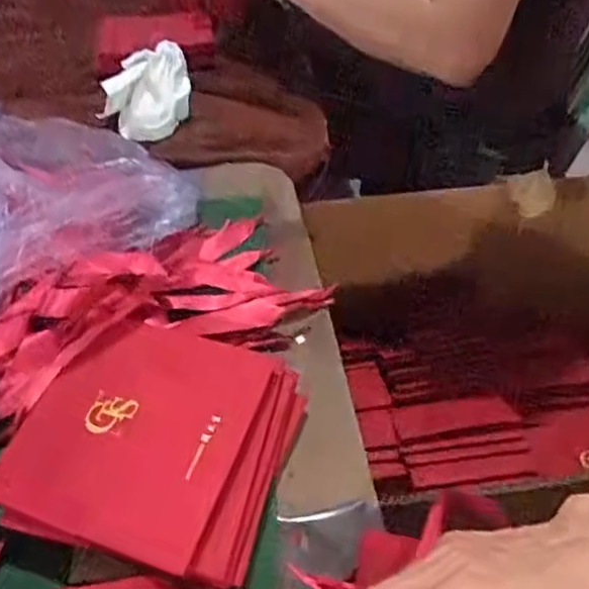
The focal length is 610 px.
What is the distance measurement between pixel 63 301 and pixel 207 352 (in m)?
0.11

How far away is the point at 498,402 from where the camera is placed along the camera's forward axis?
0.75 meters

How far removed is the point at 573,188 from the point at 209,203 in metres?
0.43

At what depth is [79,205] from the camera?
0.44 meters

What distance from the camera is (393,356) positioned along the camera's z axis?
778mm

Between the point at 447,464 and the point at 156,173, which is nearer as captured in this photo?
the point at 156,173

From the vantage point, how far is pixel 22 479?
0.37 metres

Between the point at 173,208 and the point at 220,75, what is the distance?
309 mm

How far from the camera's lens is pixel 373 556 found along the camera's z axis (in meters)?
0.36

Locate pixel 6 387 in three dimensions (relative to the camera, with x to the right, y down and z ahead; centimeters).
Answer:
(-19.9, 6.4, 42.7)

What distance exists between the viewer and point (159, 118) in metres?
0.65

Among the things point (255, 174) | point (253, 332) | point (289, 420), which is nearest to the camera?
point (289, 420)

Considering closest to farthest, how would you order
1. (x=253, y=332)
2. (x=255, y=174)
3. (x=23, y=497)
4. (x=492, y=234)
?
(x=23, y=497), (x=253, y=332), (x=255, y=174), (x=492, y=234)

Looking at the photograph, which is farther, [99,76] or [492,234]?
[492,234]

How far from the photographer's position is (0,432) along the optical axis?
0.42 meters

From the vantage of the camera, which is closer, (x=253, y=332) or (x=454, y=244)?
(x=253, y=332)

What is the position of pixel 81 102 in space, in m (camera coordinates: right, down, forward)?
(-0.231, -0.208, 0.657)

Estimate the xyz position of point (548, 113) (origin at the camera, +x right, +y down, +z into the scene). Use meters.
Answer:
(0.333, -0.238, 0.791)

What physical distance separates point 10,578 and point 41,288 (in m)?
0.19

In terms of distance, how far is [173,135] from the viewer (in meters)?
0.66

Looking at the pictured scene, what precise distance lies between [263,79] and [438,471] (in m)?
0.49

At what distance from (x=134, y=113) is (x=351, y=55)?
0.26 meters

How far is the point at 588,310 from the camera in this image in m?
0.82
